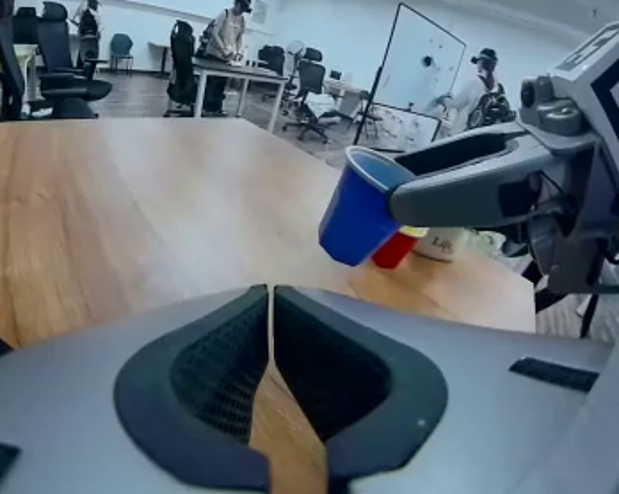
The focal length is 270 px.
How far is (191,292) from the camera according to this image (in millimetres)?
291

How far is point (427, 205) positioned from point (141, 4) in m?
6.08

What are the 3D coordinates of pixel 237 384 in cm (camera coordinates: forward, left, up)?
(9.6, 2.4, -5.1)

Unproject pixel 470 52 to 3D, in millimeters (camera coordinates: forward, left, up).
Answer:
(3585, -2985, 3095)

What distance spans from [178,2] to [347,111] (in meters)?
4.16

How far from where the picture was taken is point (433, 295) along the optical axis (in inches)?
16.59

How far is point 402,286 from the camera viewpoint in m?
0.42

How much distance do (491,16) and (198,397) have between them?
5.90 meters

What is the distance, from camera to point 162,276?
0.952 ft

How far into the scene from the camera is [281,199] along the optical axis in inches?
20.23

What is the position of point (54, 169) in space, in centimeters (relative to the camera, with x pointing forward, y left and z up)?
(33.0, 44.0, 10.2)

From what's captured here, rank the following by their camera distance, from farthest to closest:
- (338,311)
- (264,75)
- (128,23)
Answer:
(128,23) → (264,75) → (338,311)

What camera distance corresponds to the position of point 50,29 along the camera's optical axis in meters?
1.05

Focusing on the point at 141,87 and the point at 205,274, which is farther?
the point at 141,87

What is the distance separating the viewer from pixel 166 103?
310.5cm

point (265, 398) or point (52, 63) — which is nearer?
point (265, 398)

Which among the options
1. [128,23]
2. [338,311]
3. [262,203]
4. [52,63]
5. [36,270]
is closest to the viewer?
[338,311]

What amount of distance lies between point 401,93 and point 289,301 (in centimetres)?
271.7

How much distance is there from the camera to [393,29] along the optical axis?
5.743 feet

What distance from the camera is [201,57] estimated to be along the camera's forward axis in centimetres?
235.0

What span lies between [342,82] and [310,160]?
15.946ft

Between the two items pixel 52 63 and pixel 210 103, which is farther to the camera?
pixel 210 103

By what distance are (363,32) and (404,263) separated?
18.963ft
